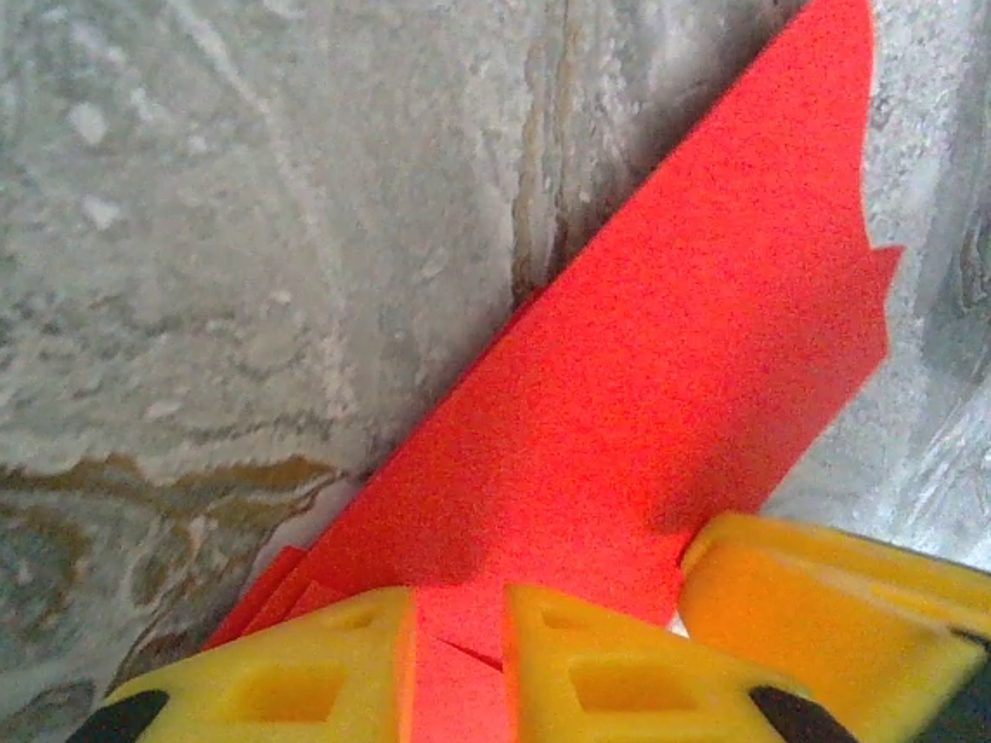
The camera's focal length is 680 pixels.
[request] How big is the sideways gap from the hand to the red paper near (x=666, y=381), and which way?
a. 3.2 cm to the right
b. 3.2 cm to the left
[reply] a
[request] Ignoring left-right and up-down, how far ahead of the fingers along the gripper's axis is the red paper near (x=666, y=381)?
a. 2.5 cm
b. 16.7 cm
c. 8.9 cm
d. 4.7 cm
[reply] a
[request] To aim the TCP right at the red paper near (x=666, y=381), is that up or down in the image?
a. down
b. up
[reply] b
